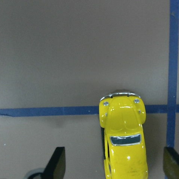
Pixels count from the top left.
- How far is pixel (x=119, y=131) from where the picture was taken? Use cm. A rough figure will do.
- 16 centimeters
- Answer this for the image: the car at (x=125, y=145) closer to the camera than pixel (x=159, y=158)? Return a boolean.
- true
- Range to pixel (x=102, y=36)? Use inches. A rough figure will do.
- 7 inches
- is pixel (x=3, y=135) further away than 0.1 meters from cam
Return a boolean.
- true
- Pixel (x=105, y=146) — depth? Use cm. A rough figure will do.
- 17 centimeters
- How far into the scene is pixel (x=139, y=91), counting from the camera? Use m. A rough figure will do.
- 0.19 meters
